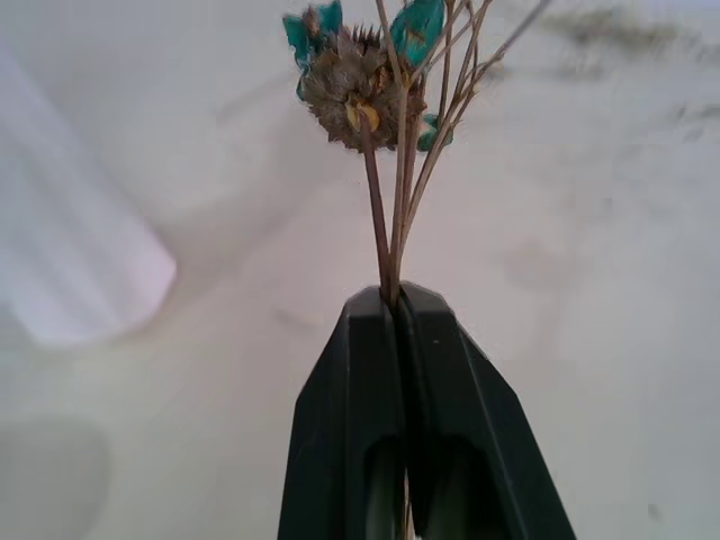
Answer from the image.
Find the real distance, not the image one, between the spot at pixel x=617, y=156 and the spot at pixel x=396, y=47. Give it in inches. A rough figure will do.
roughly 10 in
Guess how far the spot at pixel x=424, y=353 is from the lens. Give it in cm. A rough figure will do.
7 cm from the camera.
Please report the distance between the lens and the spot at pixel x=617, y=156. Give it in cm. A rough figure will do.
30 cm, roughly.
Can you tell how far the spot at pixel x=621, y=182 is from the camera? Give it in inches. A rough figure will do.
I'd estimate 11 in.
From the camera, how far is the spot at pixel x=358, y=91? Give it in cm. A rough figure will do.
11 cm from the camera.
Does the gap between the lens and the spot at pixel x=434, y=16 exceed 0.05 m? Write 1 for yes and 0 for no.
1
